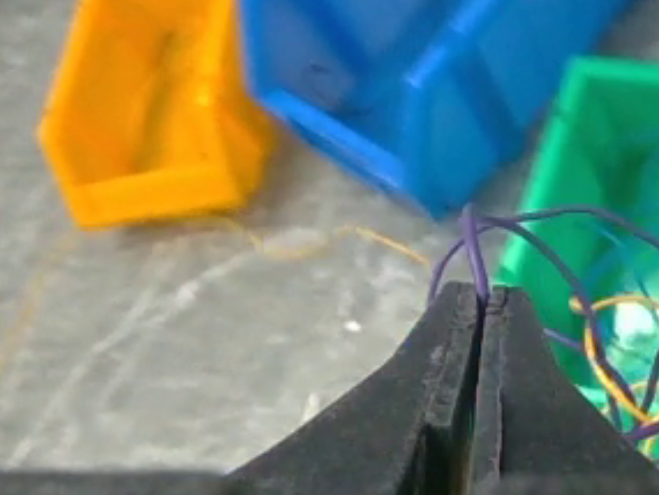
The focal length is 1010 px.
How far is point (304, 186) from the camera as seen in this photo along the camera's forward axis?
2.121ft

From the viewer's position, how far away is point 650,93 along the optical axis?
18.89 inches

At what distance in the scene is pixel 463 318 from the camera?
4.85 inches

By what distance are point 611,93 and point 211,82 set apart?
242mm

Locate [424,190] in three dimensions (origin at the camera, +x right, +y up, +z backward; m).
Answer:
(0.052, 0.030, -0.534)

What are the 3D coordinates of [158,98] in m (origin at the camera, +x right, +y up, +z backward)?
(-0.117, 0.107, -0.739)

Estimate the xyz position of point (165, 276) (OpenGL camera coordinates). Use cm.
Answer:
(-9.9, -1.7, -66.4)

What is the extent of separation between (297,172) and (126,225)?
125 millimetres

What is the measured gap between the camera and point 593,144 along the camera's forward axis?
1.659 feet

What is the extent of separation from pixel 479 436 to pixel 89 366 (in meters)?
0.591

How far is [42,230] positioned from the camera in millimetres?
733

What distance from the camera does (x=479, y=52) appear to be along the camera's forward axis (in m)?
0.513

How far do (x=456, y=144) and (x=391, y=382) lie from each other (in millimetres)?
447

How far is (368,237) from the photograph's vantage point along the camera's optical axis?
606 millimetres

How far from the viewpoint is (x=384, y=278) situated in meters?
0.587

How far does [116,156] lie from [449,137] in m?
0.264

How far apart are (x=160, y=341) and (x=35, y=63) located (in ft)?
0.986

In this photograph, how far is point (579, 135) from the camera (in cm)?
49.0
